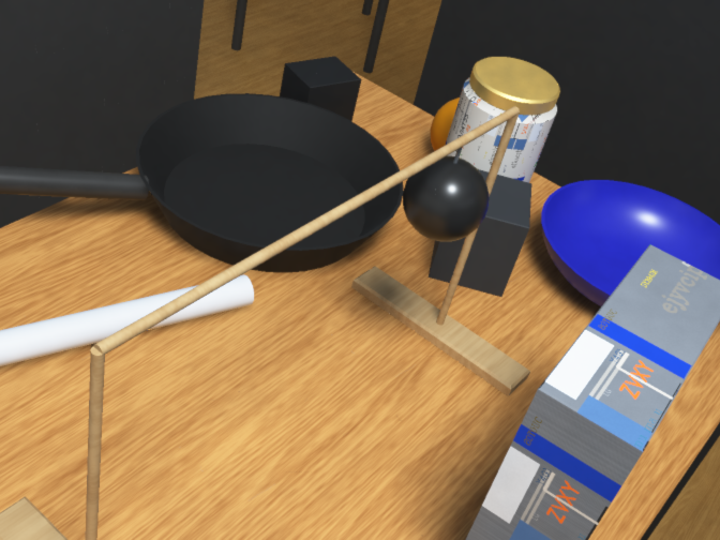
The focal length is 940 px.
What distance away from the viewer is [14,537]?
1.796 ft

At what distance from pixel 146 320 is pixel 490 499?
218 mm

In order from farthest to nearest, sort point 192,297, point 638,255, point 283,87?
point 283,87 → point 638,255 → point 192,297

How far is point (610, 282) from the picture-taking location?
87.5 cm

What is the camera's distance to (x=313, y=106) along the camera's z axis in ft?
3.046

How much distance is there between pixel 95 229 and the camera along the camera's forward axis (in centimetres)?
79.0

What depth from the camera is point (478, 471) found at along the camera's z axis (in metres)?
0.676

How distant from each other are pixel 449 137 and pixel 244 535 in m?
0.428

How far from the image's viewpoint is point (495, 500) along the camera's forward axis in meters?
0.514

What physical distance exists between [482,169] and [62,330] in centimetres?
39.3

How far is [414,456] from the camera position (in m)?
0.674

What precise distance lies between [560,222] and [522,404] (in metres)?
0.232

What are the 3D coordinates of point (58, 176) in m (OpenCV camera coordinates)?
(-0.241, -0.075, 0.744)

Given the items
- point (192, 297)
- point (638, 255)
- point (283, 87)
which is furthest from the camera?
point (283, 87)

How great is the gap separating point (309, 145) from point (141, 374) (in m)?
0.340

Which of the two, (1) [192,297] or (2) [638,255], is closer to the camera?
(1) [192,297]

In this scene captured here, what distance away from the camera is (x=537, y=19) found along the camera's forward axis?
45.02 inches

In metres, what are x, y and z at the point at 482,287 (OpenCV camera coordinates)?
(0.107, 0.015, 0.829)

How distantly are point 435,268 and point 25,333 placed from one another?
13.78 inches

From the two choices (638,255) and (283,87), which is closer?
(638,255)

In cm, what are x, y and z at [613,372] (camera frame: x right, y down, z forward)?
(12.7, 5.2, 48.2)

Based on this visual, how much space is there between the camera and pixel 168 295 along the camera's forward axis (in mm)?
711
